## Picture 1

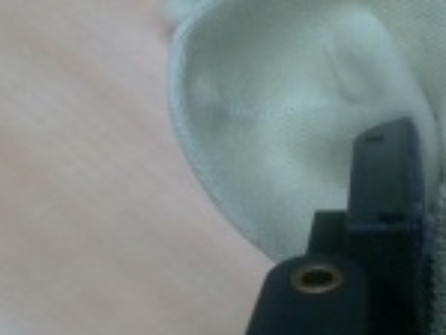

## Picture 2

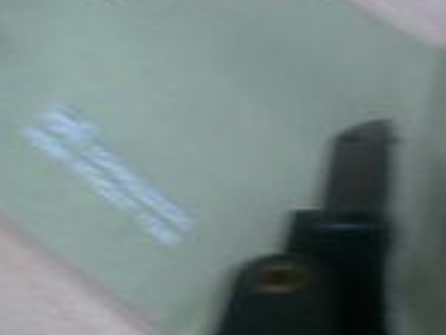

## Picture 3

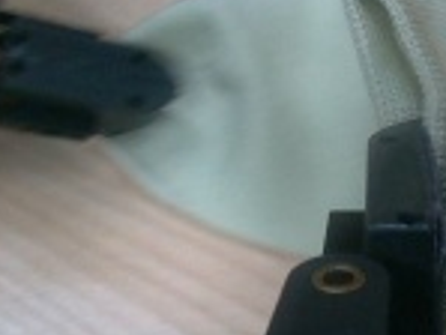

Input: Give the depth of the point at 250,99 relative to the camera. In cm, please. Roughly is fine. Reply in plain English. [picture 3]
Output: About 18 cm from the camera.
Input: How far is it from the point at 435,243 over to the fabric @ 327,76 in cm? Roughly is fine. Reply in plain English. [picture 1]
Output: Straight line: 4 cm.
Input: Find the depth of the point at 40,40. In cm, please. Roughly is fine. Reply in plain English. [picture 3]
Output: It's roughly 17 cm from the lens.
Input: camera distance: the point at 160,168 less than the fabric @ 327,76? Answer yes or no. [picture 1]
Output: No.
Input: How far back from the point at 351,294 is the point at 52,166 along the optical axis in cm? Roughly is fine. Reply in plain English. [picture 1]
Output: The gap is 17 cm.
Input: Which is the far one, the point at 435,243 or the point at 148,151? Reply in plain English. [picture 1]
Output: The point at 148,151 is further.
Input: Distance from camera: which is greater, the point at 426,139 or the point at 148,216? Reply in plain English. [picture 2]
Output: That would be the point at 148,216.
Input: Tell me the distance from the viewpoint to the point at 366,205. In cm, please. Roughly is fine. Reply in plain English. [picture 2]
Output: 8 cm, roughly.
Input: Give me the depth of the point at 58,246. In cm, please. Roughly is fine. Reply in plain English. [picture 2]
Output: 14 cm.
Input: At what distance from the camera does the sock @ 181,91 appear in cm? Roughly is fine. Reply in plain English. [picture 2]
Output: Estimated at 14 cm.
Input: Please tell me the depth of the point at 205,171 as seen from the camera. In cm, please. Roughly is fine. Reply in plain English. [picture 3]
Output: Maybe 18 cm.
